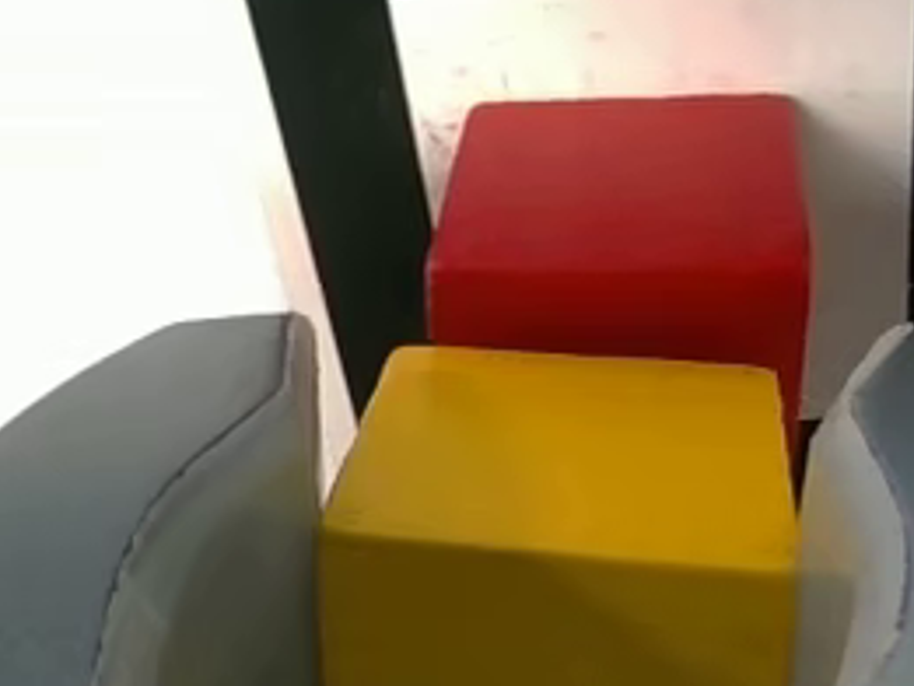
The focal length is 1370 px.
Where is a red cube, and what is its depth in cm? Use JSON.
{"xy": [611, 225], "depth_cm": 14.6}
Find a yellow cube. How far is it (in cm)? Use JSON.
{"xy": [555, 537], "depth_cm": 11.0}
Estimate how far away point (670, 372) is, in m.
0.13
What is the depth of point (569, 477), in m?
0.12
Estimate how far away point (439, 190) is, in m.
0.18
